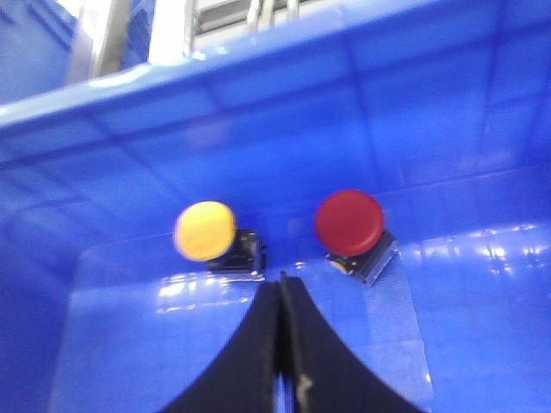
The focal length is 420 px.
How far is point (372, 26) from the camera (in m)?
0.166
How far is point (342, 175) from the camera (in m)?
0.264
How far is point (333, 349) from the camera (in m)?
0.079
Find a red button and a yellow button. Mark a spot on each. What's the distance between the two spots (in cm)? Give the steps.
Red button: at (349, 224), depth ~ 22.1 cm
Yellow button: at (205, 227), depth ~ 24.6 cm
Offset in the image plane ~ 8.0 cm
Depth offset = 24.6 - 22.1 = 2.5 cm
Total distance = sqrt(offset in the image plane**2 + depth offset**2) = sqrt(8.0**2 + 2.5**2) = 8.4 cm
